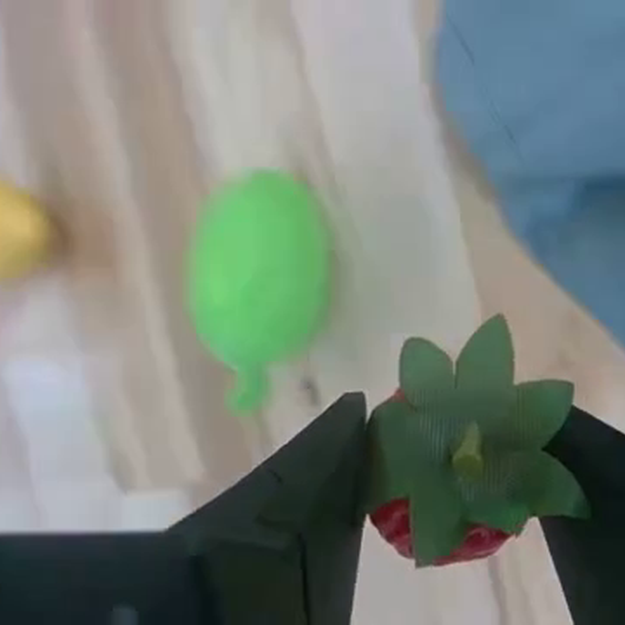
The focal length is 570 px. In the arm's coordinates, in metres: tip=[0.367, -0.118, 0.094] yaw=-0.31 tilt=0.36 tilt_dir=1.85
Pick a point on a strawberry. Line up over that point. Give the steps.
Strawberry: pixel (466, 474)
Where the gripper would land: (447, 412)
Error right in the image ≈ 0.006 m
Error up in the image ≈ -0.003 m
Image right, in the arm's axes = (cos(yaw), sin(yaw)) = (cos(-0.31), sin(-0.31)) = (0.952, -0.305)
Image up, in the arm's axes = (-sin(yaw), cos(yaw)) = (0.305, 0.952)
Move = error right · image right + error up · image up = 0.006 · (0.952, -0.305) + (-0.003) · (0.305, 0.952) = (0.005, -0.005) m
Goal = tip + move = (0.367, -0.118) + (0.005, -0.005) = (0.372, -0.123) m
Distance to move = √(0.005² + (-0.005)²) = 0.007 m
Lined up to begin with (within 0.02 m)? 0.007 < 0.02, so yes
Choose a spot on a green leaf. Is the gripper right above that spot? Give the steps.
Green leaf: pixel (427, 379)
Where the gripper would land: (447, 412)
Error right in the image ≈ -0.001 m
Error up in the image ≈ 0.010 m
Image right, in the arm's axes = (cos(yaw), sin(yaw)) = (cos(-0.31), sin(-0.31)) = (0.952, -0.305)
Image up, in the arm's axes = (-sin(yaw), cos(yaw)) = (0.305, 0.952)
Move = error right · image right + error up · image up = -0.001 · (0.952, -0.305) + 0.010 · (0.305, 0.952) = (0.002, 0.010) m
Goal = tip + move = (0.367, -0.118) + (0.002, 0.010) = (0.369, -0.108) m
Distance to move = √(0.002² + 0.010²) = 0.010 m
Lined up (within 0.02 m)? 0.010 < 0.02, so yes
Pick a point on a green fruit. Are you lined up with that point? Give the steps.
Green fruit: pixel (257, 271)
Where the gripper would land: (447, 412)
Error right in the image ≈ -0.067 m
Error up in the image ≈ 0.029 m
Image right, in the arm's axes = (cos(yaw), sin(yaw)) = (cos(-0.31), sin(-0.31)) = (0.952, -0.305)
Image up, in the arm's axes = (-sin(yaw), cos(yaw)) = (0.305, 0.952)
Move = error right · image right + error up · image up = -0.067 · (0.952, -0.305) + 0.029 · (0.305, 0.952) = (-0.055, 0.048) m
Goal = tip + move = (0.367, -0.118) + (-0.055, 0.048) = (0.312, -0.070) m
Distance to move = √((-0.055)² + 0.048²) = 0.073 m
Lined up (within 0.02 m)? 0.073 ≥ 0.02, so no
